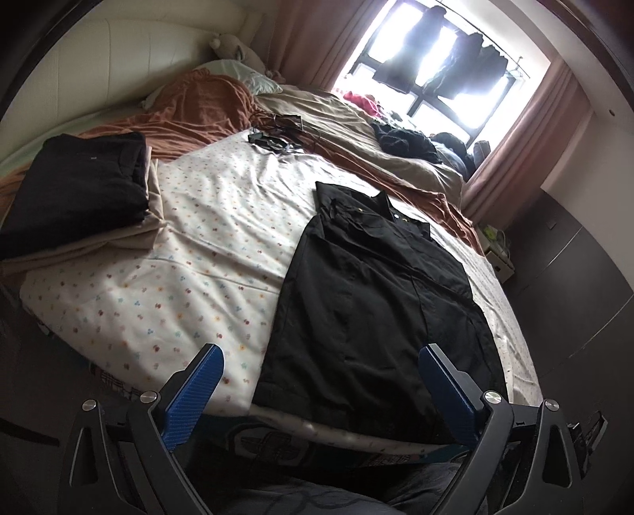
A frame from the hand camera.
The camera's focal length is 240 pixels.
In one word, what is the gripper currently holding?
Nothing
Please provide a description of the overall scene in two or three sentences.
The photo shows a bedroom with a bed on which clothing and bedding in several colours are spread. Behind the bed, pink curtains frame a bright window where dark garments hang. The two jaws of a gripper with blue pads extend into the foreground.
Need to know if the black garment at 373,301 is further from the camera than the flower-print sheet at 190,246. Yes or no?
yes
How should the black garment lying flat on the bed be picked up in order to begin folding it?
Pinch one edge gently, then lift slowly.
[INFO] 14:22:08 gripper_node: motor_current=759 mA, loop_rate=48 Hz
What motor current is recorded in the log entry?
759 mA
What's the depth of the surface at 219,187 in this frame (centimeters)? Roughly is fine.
44
